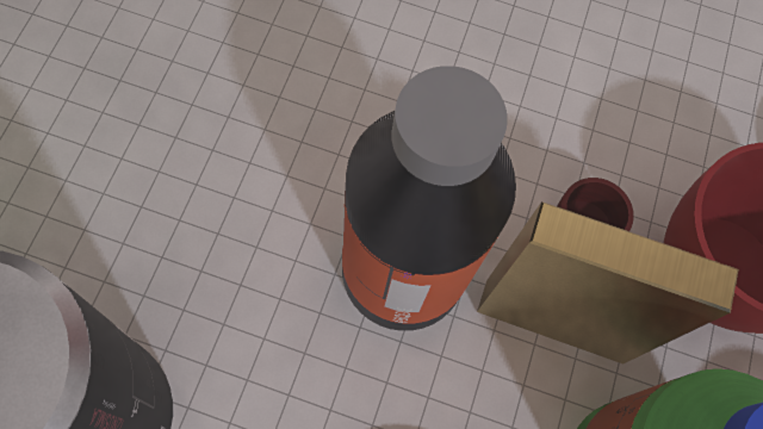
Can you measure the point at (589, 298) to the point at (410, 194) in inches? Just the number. 3.6
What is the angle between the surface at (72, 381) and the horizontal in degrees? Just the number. 44
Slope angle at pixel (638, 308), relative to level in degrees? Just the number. 90
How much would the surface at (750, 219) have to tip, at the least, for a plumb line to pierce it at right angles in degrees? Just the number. 66
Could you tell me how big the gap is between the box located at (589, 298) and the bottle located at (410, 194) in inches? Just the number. 0.3
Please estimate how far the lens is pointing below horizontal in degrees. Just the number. 69
